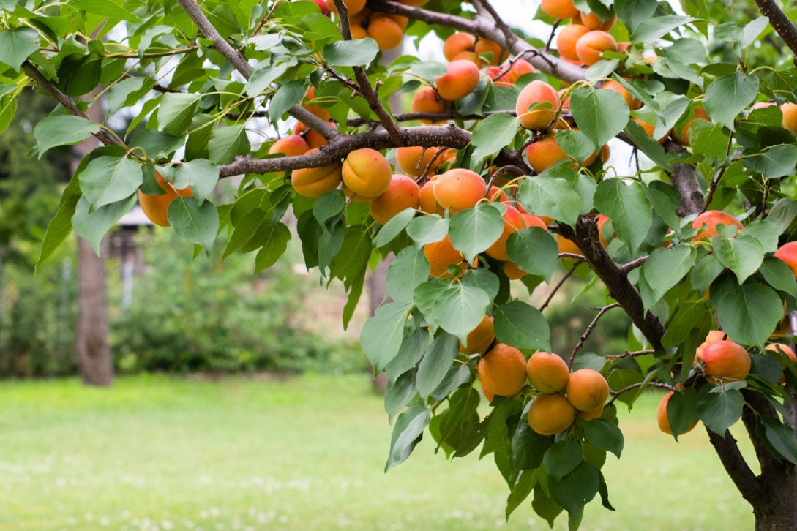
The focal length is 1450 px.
> What's the z-distance of the green leaf near <110, 180> from the camera?
(1) 1.15 m
(2) 2.12 m
1
> Out of the spot at <242, 239> and the spot at <102, 195>, which one is the farther away?
(1) the spot at <102, 195>
(2) the spot at <242, 239>
2
> What's the depth of the spot at <700, 137> in this frame?
(1) 1.38 m
(2) 0.87 m
1
> Camera-to-spot at <633, 200> range?
(1) 4.81 m
(2) 2.43 m
(3) 1.23 m
3
> how far is the spot at <700, 137> from the green leaf near <110, 180> in real life
(1) 0.18 m
(2) 0.10 m
(3) 0.32 m
(4) 0.56 m
4
> So how far is the spot at <242, 239> from the spot at <102, 195>?
(1) 0.13 m
(2) 0.08 m
(3) 0.34 m
(4) 0.21 m
3
